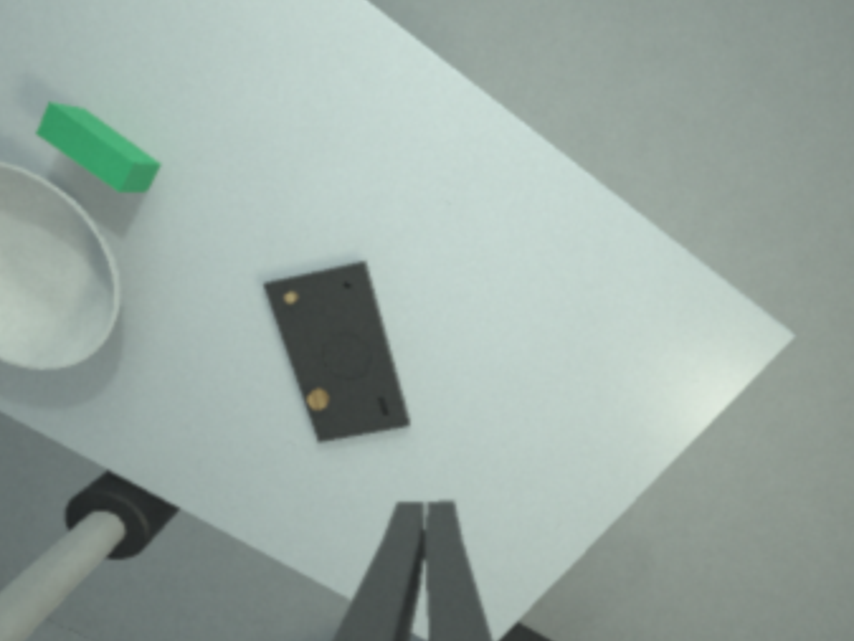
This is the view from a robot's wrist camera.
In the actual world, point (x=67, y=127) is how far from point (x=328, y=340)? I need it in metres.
0.25 m
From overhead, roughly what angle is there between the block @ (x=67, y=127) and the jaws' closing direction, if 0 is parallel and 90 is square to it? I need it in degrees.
38 degrees
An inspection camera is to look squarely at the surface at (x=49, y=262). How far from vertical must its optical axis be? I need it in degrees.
0 degrees
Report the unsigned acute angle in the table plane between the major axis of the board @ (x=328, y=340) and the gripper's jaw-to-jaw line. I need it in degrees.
79 degrees
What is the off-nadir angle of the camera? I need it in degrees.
16 degrees
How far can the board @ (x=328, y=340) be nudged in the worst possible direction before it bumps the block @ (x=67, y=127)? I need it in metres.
0.12 m
